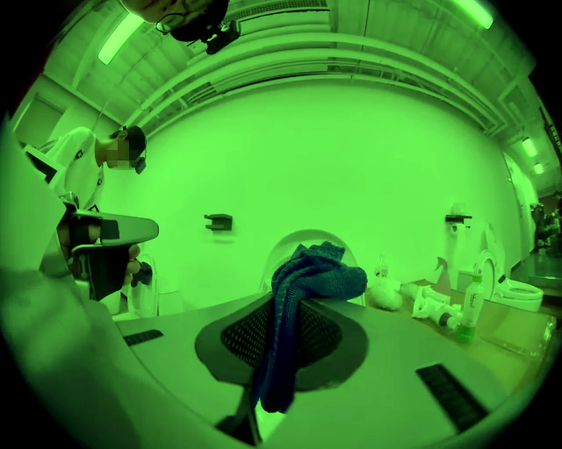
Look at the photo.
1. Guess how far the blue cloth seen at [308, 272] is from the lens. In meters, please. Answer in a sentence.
The blue cloth seen at [308, 272] appears at a camera distance of 0.097 metres.
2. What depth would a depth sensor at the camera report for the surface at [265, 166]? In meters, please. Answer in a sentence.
The distance from the camera to the surface at [265, 166] is 0.929 metres.
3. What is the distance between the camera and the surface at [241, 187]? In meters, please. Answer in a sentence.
The range from the camera to the surface at [241, 187] is 0.936 metres.
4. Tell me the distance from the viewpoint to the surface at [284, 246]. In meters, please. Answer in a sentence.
The surface at [284, 246] appears at a camera distance of 0.514 metres.
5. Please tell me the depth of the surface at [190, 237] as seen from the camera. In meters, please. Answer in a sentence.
The surface at [190, 237] has a depth from the camera of 0.957 metres.
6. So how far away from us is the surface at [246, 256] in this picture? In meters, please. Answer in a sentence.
The depth of the surface at [246, 256] is 0.845 metres.
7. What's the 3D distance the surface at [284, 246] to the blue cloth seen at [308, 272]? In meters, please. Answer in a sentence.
The estimated distance from the blue cloth seen at [308, 272] to the surface at [284, 246] is 0.421 metres.
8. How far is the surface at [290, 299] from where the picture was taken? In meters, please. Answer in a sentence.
From the lens, the surface at [290, 299] is about 0.090 metres away.
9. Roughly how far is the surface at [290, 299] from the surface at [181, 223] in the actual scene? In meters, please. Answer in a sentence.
A string stretched from the surface at [290, 299] to the surface at [181, 223] would measure 1.284 metres.
